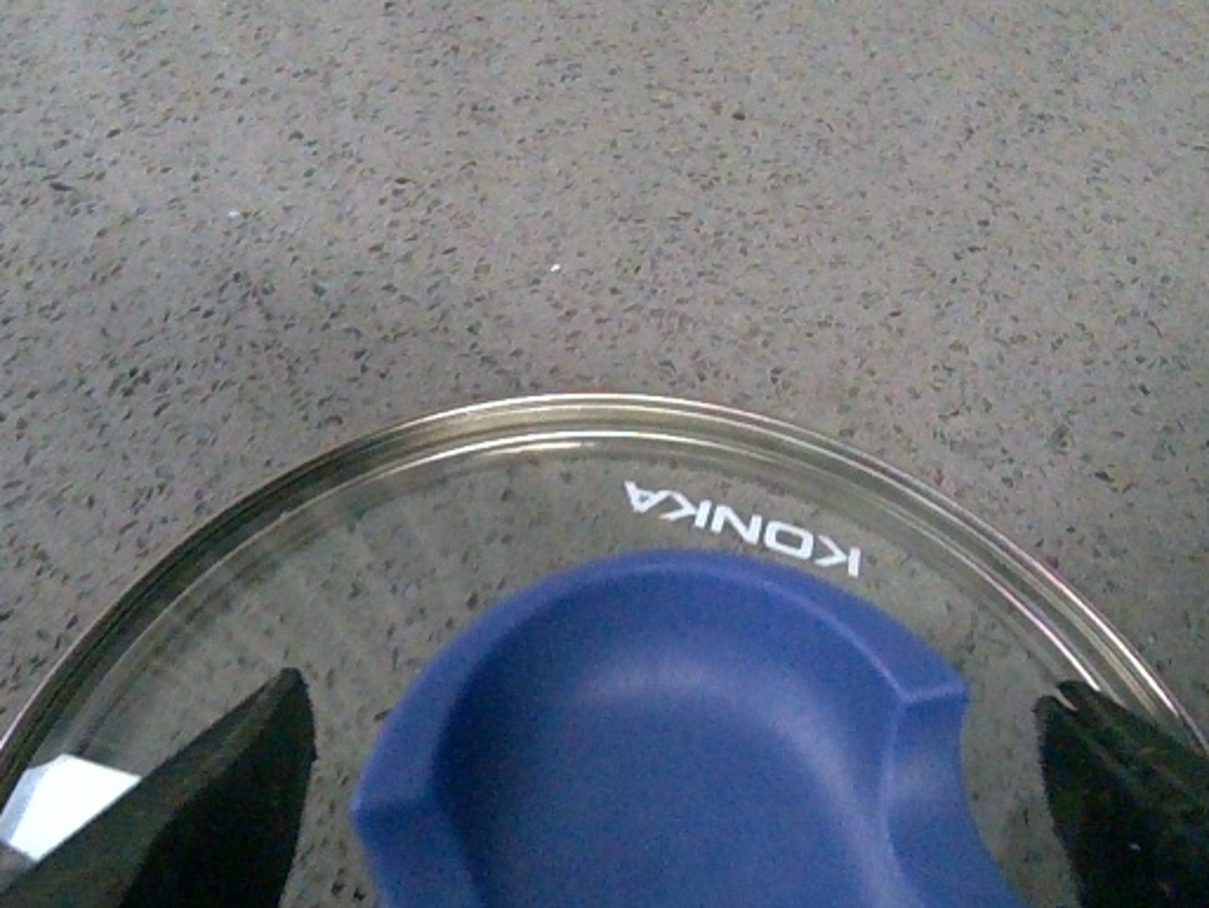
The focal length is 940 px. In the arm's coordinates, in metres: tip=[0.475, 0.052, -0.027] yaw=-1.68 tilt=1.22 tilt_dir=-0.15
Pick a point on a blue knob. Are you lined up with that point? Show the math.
Blue knob: at (701, 828)
Where the gripper would land if lowered straight down: (662, 709)
Error right in the picture: about 0.000 m
Error up in the picture: about -0.018 m
Picture right, in the arm's axes = (cos(yaw), sin(yaw)) = (cos(-1.68), sin(-1.68)) = (-0.109, -0.994)
Picture up, in the arm's axes = (-sin(yaw), cos(yaw)) = (0.994, -0.109)
Move = error right * picture right + error up * picture up = 0.000 * (-0.109, -0.994) + (-0.018) * (0.994, -0.109) = (-0.018, 0.002) m
Target = tip + move = (0.475, 0.052) + (-0.018, 0.002) = (0.457, 0.054) m
Length of the move = sqrt((-0.018)^2 + 0.002^2) = 0.018 m
Lined up (within 0.02 m)? 0.018 < 0.02, so yes
